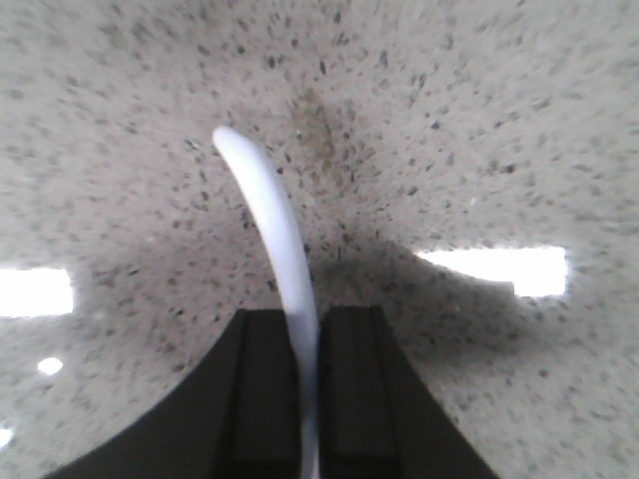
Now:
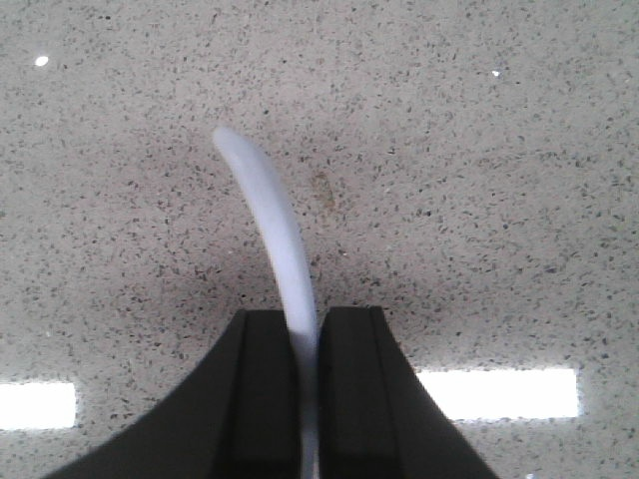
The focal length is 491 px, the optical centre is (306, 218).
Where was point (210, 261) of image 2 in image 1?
[121, 249]
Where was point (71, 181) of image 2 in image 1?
out of view
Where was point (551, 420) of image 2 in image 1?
out of view
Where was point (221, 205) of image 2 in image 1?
[132, 149]
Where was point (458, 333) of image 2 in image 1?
[541, 367]
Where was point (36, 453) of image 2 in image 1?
out of view
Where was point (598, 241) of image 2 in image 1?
out of view
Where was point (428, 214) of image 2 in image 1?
[504, 164]
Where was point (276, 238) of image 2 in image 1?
moved
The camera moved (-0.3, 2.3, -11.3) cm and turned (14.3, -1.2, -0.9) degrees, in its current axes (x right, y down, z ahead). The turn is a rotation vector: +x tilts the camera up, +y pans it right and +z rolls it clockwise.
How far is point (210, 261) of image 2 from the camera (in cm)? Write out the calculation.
In image 1: (121, 249)
Lens distortion: small
Corrected for the turn = (121, 249) rotated by (-14.3, 1.2, 0.9) degrees = (123, 373)
Disparity in y = 373 - 261 = 112 px
Pixels from centre = 373 - 218 = 155 px
Depth = (focal length * move down - pixels from centre * move ahead) / disparity = (491 * 2.3 - 155 * (-11.3)) / 112 = (1129.3 - (-1751.5)) / 112 = 2880.8 / 112 = 25.7 cm
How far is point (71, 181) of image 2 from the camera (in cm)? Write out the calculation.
In image 1: out of view, so can't triangulate
Depth by eye ≈ 27.2 cm
